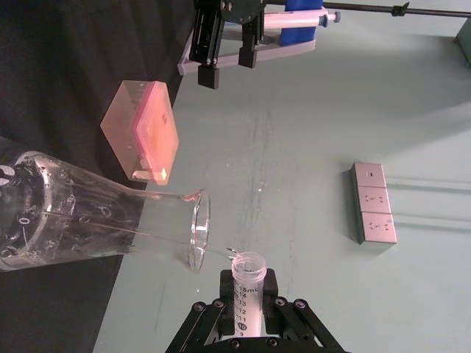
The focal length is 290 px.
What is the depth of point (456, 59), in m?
1.21
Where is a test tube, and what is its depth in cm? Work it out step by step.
Pixel: (249, 265)
Edge pixels: (234, 294), (262, 294)
Size in the image = 262 - 234 = 28 px
True size ≈ 1.4 cm
Depth = focal length × true size / size in the image = 290 × 1.4 / 28 = 14.5 cm
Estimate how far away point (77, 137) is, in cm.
28.6
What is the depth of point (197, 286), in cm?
73.3
